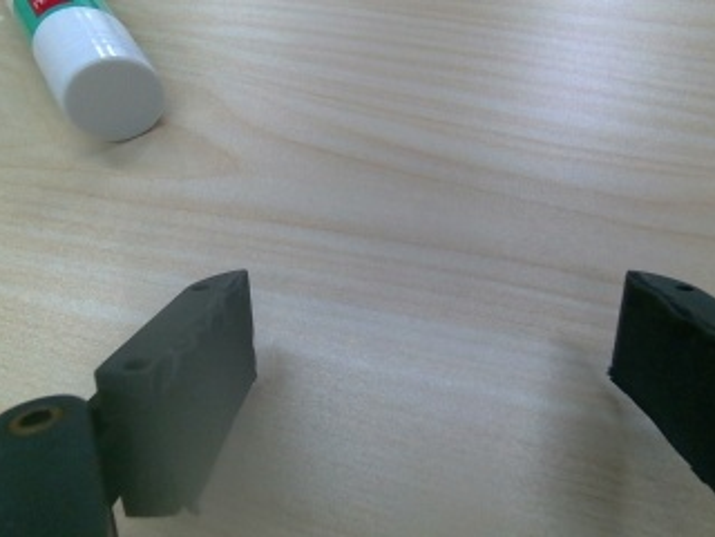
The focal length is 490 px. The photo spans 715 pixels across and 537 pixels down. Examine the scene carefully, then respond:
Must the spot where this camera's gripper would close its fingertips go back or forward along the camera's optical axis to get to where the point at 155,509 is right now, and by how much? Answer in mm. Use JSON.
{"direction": "back", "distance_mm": 44}

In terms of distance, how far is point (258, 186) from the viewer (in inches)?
5.39

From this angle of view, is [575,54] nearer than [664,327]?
No

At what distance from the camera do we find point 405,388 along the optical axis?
0.354 ft

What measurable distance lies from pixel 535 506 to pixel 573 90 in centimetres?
12.6

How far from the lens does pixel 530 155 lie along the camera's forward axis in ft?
0.461

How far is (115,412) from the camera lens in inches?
2.47

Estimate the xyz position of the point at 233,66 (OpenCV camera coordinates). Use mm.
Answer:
(-40, -66, 162)

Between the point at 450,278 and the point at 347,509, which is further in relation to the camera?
the point at 450,278

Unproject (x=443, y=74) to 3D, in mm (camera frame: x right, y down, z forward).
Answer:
(29, -64, 158)

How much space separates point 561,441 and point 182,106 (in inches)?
5.55

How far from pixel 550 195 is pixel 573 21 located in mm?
83

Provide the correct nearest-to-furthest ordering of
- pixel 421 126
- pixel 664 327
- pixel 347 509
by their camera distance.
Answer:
pixel 664 327 < pixel 347 509 < pixel 421 126

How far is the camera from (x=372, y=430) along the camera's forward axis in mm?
104

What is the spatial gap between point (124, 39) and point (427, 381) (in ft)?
0.395

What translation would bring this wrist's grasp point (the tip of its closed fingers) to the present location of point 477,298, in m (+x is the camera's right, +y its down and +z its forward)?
(0.013, -0.001, 0.007)

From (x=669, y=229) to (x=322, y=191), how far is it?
9.6cm

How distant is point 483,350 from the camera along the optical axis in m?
0.112

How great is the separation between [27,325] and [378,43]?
0.133 meters

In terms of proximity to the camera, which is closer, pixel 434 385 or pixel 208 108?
pixel 434 385

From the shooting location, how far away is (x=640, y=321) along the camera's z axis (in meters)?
0.081

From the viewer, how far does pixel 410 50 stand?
0.539 ft

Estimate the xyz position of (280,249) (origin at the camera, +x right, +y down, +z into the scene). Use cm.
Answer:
(-2.0, -0.5, 12.7)

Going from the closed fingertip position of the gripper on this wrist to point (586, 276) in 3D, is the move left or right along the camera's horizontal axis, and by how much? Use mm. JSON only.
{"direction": "right", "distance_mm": 42}

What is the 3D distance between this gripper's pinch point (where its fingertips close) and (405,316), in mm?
8

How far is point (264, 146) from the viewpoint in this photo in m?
0.144

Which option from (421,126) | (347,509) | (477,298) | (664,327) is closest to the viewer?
(664,327)
